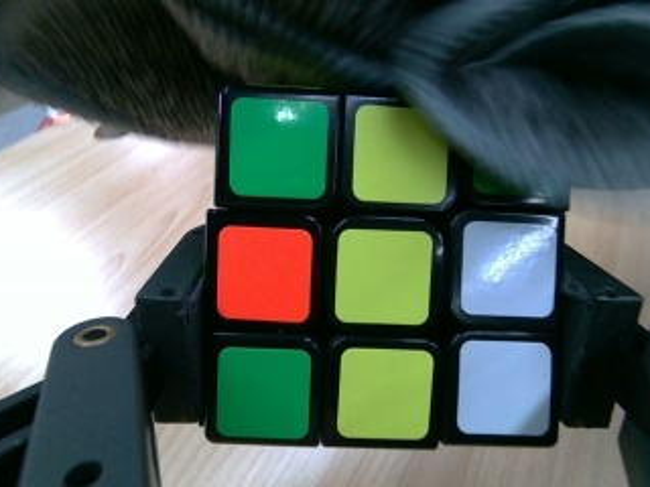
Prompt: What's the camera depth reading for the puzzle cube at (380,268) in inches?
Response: 2.9 inches

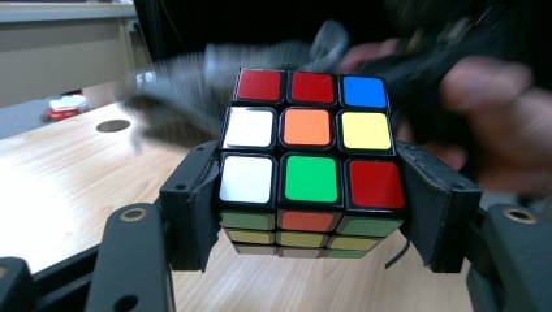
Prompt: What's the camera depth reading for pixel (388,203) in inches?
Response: 3.2 inches

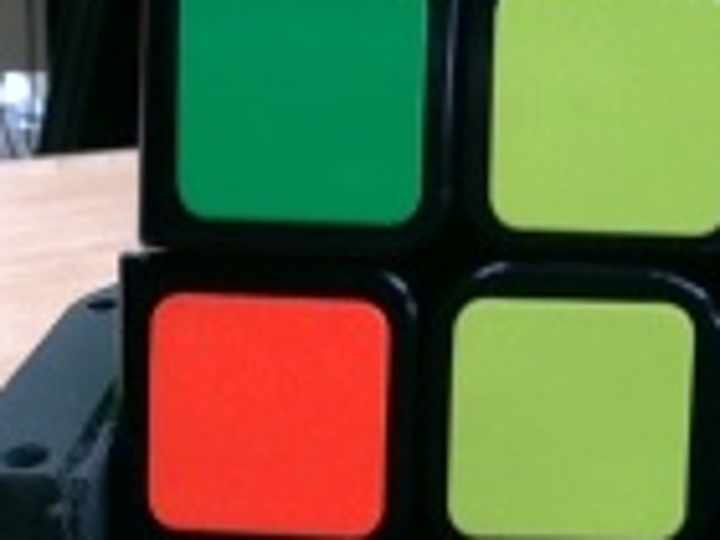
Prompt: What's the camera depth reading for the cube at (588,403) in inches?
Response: 2.9 inches

